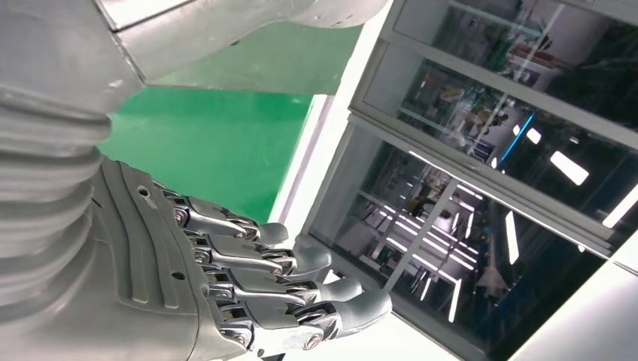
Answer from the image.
> How far does pixel (x=288, y=27) lie from the point of view of this shot (cm)?
43.8 centimeters.
